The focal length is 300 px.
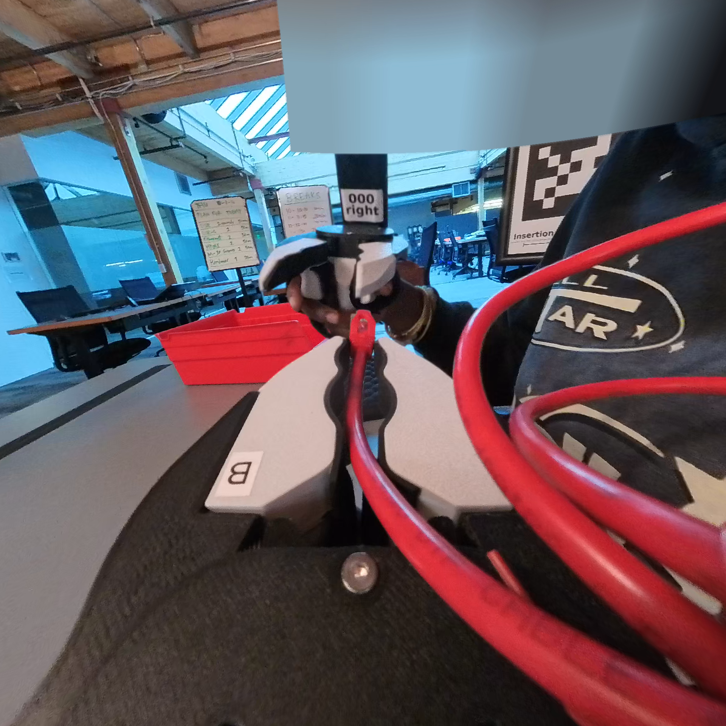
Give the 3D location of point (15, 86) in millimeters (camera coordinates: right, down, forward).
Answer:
(-4087, -3255, 3585)

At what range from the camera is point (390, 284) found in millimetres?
254

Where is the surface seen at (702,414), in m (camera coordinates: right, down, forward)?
(0.141, 0.022, 0.127)

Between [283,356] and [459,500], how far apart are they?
43.6 centimetres

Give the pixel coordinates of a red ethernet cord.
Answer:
(461, 377)

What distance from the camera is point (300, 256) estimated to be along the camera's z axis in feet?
0.735

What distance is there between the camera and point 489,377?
0.385 meters

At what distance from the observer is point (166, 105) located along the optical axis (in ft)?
12.016

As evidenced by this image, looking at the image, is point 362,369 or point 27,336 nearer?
point 362,369

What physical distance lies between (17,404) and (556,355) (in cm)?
448.8

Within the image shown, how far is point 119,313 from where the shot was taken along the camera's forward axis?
2098 mm

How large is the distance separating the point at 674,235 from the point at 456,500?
0.114 metres

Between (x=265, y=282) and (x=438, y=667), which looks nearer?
(x=438, y=667)

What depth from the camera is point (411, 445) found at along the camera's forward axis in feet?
0.249

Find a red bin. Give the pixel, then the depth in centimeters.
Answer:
[235, 345], 48.6 centimeters

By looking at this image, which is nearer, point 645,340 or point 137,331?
point 645,340

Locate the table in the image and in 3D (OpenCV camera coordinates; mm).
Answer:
(78, 452), at (-359, 113, 385)

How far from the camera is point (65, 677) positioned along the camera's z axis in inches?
1.66

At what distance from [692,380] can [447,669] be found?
0.143 m

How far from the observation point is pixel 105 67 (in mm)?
3507
